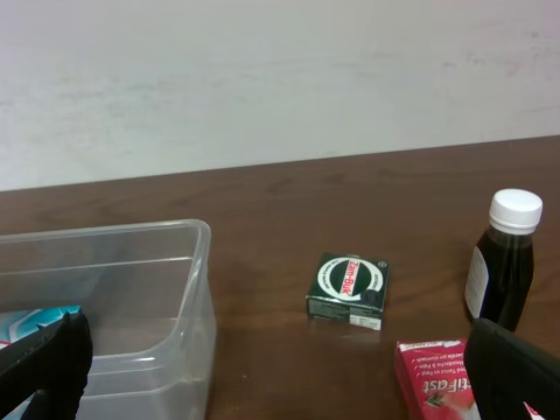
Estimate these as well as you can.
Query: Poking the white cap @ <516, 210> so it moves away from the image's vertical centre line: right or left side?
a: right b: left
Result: b
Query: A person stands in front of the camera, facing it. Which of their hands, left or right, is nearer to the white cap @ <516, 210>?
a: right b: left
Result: b
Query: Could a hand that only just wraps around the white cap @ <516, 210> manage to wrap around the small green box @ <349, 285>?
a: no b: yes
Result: a
